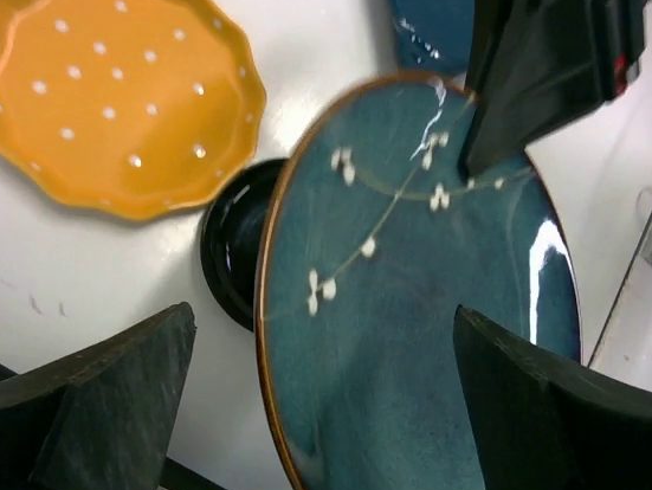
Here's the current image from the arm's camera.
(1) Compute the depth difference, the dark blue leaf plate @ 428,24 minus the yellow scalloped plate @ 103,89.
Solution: Close to 9.4 cm.
